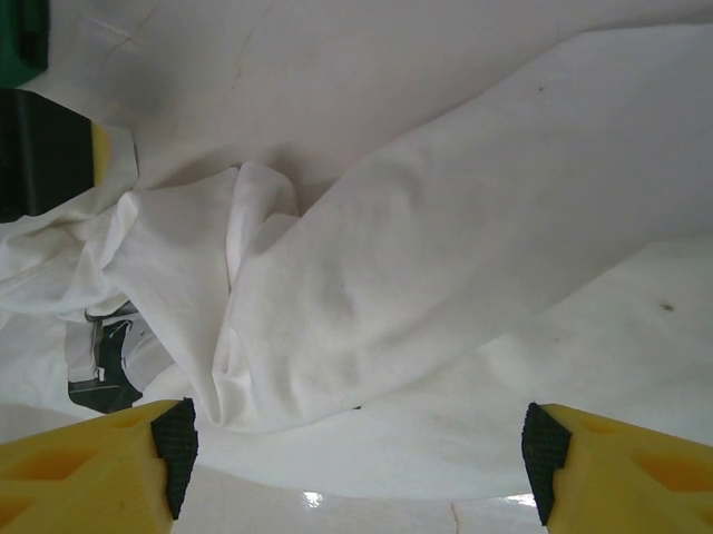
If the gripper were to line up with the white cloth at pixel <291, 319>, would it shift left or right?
left
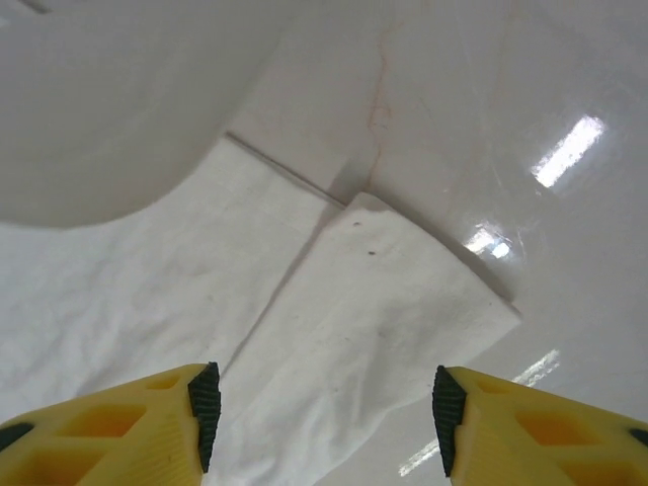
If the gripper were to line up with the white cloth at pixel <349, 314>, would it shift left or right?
right
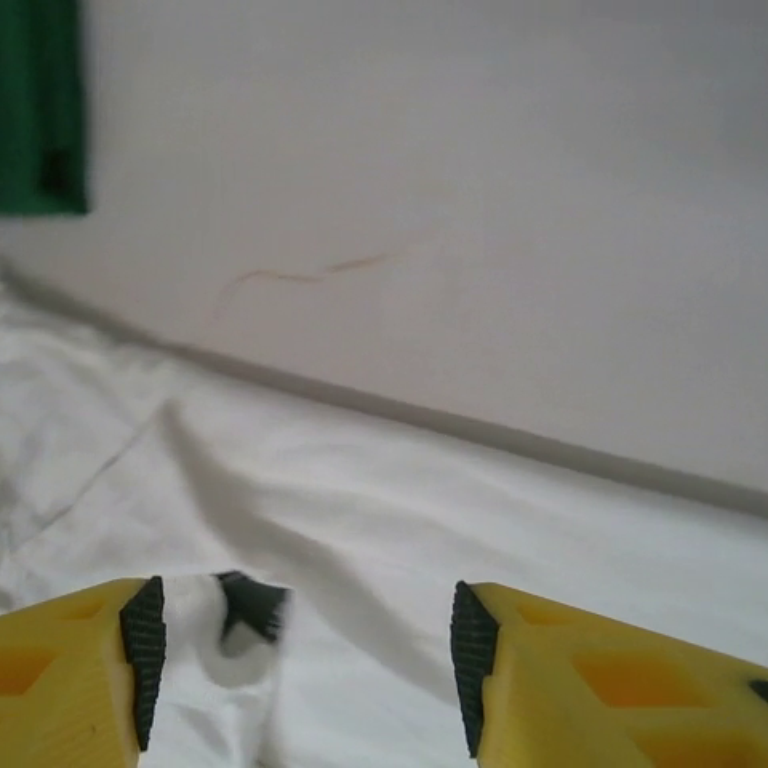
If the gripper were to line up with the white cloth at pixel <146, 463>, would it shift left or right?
left
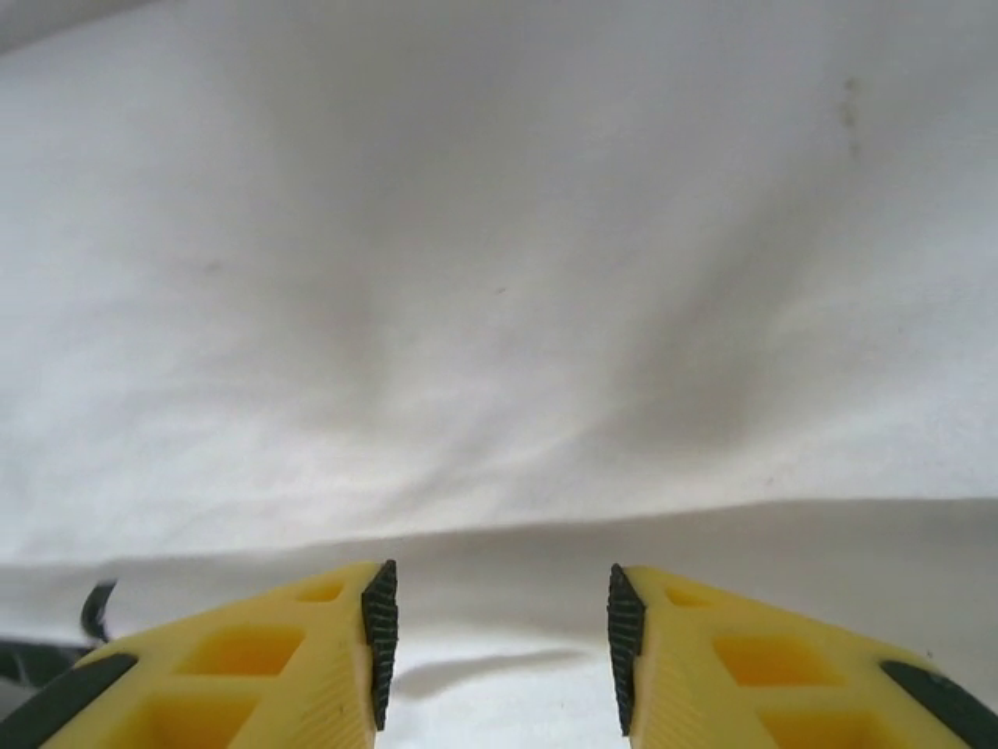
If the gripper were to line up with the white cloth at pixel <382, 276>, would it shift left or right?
left
